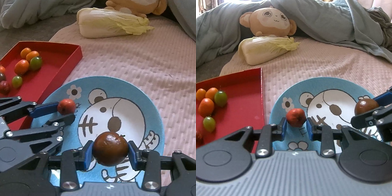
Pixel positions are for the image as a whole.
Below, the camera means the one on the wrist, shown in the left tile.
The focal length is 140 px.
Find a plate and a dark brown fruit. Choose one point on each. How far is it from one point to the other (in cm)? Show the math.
Plate: at (152, 110), depth ≈ 20.4 cm
Dark brown fruit: at (110, 151), depth ≈ 12.4 cm
Difference in the image plane ≈ 7.3 cm
Depth difference = 20.4 - 12.4 = 8.0 cm
Straight-line distance = √(difference in the image plane² + depth difference²) = √(7.3² + 8.0²) = 10.8 cm
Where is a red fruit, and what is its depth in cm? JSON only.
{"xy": [66, 106], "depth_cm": 20.4}
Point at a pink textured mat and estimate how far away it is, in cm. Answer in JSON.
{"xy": [185, 88], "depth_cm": 24.2}
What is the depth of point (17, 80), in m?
0.252
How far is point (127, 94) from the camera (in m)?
0.230
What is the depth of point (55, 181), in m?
0.172
